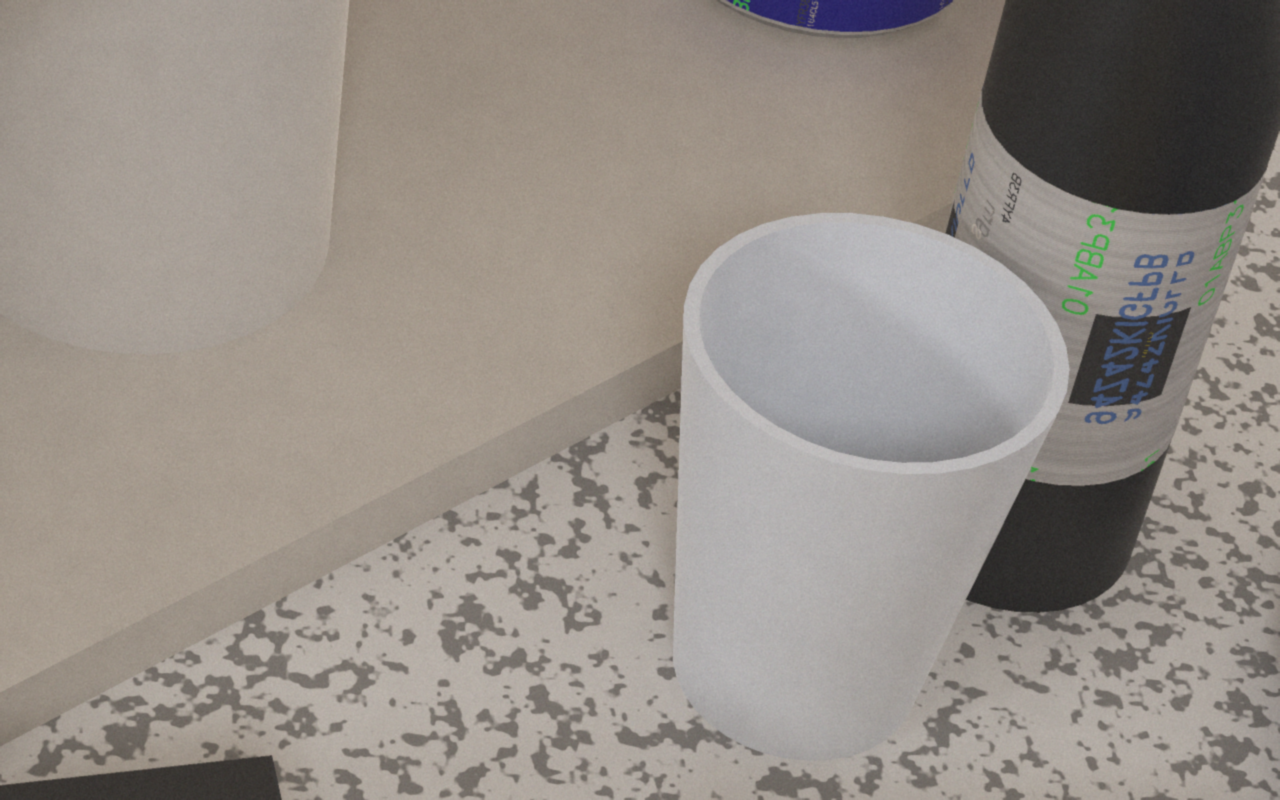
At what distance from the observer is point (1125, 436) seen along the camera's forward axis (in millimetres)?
631

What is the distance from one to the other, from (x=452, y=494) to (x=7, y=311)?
0.354 ft

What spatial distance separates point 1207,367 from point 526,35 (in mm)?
194

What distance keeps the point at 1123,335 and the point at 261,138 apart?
18.7cm

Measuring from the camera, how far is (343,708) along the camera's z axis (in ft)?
2.025

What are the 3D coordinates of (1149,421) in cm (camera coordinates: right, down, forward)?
(10.8, 0.5, 63.2)

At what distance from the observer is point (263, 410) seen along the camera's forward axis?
2.153ft

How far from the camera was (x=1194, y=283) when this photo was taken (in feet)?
1.988

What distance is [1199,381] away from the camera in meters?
0.732

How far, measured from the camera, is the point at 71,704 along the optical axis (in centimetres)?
60.7

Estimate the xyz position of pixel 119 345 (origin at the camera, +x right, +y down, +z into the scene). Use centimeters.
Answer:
(-11.6, -1.2, 66.2)

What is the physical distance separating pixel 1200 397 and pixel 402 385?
0.199 metres

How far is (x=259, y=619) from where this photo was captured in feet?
2.075

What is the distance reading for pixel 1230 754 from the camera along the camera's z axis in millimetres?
641

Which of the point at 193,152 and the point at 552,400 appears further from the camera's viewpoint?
the point at 552,400

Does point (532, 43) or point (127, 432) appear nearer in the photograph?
point (127, 432)

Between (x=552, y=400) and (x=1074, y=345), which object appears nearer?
(x=1074, y=345)
